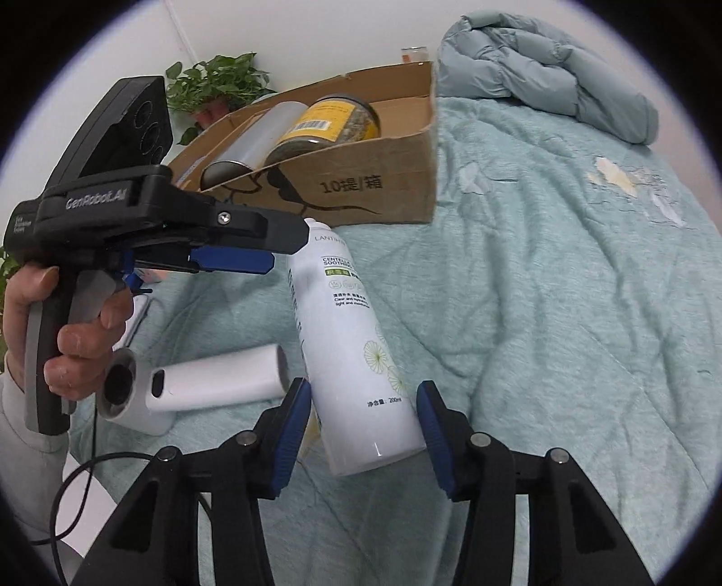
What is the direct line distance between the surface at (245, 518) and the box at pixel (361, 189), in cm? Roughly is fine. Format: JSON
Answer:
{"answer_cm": 19}
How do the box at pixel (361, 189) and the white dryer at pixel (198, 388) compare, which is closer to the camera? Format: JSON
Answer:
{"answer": "white dryer"}
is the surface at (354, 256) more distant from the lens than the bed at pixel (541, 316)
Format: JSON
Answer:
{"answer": true}
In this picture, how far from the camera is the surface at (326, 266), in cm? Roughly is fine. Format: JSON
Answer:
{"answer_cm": 15}
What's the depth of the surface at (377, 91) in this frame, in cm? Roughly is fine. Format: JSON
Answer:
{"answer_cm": 34}
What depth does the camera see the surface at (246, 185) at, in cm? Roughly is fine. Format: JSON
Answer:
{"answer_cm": 19}
